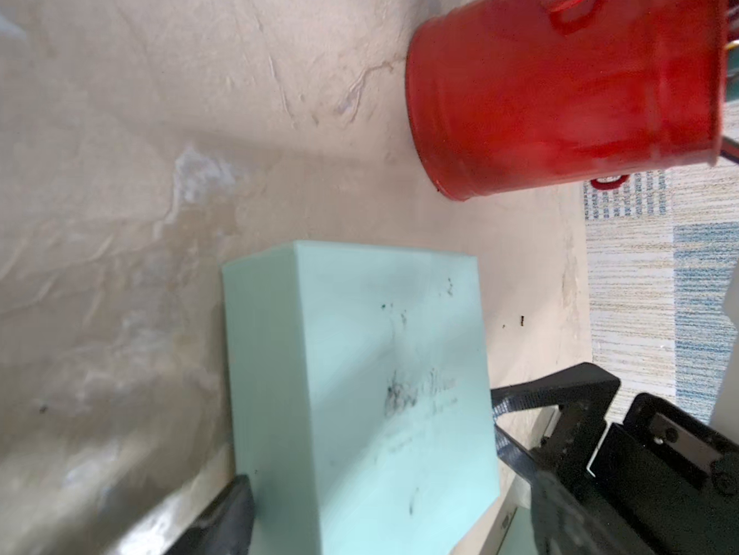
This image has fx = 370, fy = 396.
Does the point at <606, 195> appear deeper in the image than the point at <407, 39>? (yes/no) yes
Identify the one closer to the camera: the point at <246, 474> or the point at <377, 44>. the point at <246, 474>
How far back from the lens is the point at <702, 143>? about 122 millimetres
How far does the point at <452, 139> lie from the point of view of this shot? about 163 millimetres
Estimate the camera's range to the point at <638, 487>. about 161 millimetres
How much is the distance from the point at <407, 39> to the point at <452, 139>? about 52 millimetres
